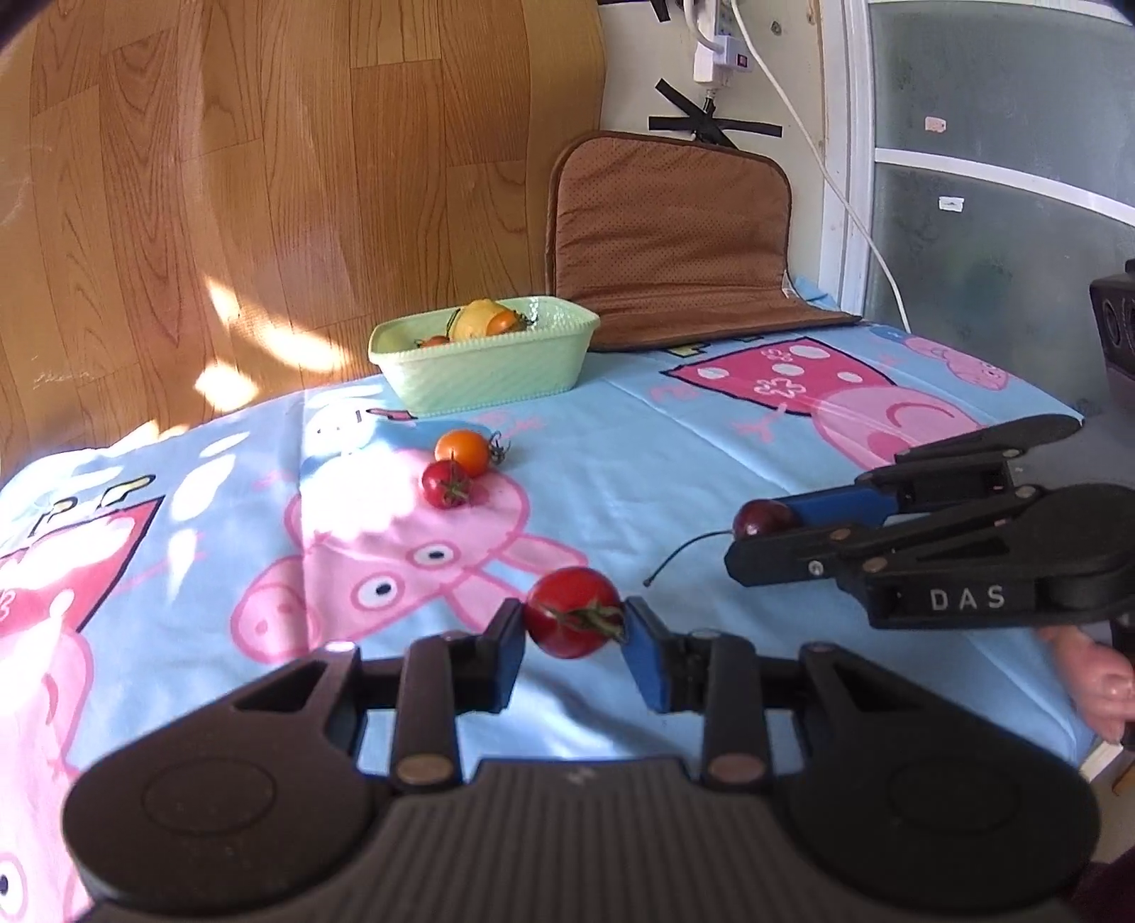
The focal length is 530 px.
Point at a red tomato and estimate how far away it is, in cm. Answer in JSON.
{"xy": [573, 610], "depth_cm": 14.3}
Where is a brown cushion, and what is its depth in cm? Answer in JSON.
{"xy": [667, 238], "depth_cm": 57.8}
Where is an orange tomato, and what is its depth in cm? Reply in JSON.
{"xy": [462, 446], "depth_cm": 27.5}
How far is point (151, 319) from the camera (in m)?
0.374
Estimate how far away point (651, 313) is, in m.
0.577
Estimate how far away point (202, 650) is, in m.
0.174
